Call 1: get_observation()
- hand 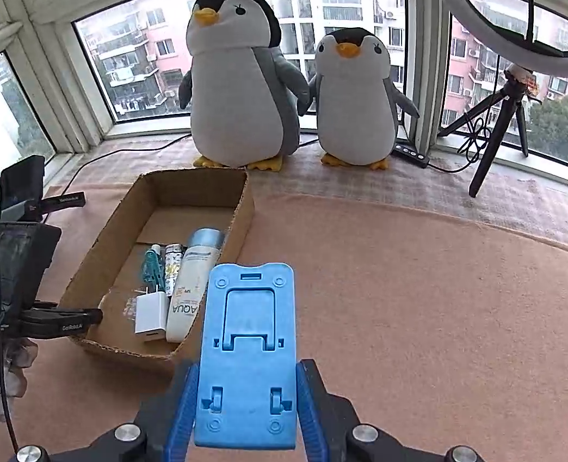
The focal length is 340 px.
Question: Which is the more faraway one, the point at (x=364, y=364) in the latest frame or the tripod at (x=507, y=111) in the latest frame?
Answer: I think the tripod at (x=507, y=111) in the latest frame.

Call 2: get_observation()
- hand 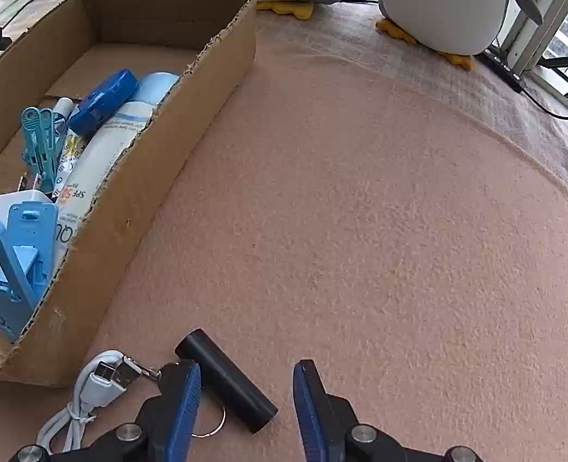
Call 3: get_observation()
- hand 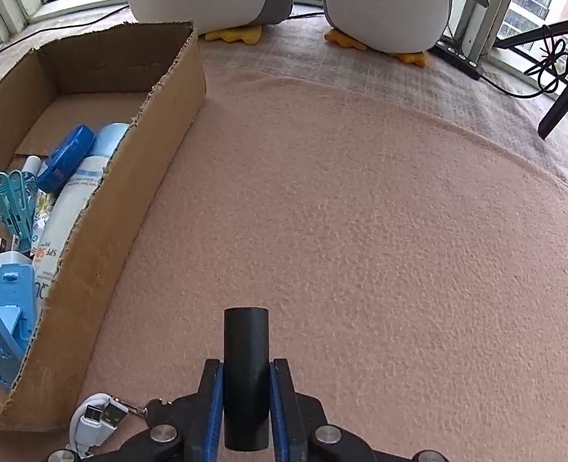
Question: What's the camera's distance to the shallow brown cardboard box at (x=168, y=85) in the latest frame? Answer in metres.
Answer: 0.168 m from the camera.

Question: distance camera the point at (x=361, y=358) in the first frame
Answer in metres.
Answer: Around 0.310 m.

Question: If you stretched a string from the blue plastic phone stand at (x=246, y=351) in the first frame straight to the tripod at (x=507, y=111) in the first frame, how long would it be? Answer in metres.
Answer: 0.510 m

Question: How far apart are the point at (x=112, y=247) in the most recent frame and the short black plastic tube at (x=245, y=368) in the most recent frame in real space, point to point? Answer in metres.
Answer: That's roughly 0.095 m.

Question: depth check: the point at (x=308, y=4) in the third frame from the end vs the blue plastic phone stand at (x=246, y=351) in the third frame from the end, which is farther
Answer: the point at (x=308, y=4) in the third frame from the end

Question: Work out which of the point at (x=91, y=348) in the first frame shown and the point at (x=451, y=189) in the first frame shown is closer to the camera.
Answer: the point at (x=91, y=348) in the first frame shown

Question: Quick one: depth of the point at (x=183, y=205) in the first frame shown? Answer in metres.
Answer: Depth: 0.487 m.

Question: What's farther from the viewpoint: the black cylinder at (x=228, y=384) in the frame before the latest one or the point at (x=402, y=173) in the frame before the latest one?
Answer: The point at (x=402, y=173) in the frame before the latest one sits farther back.

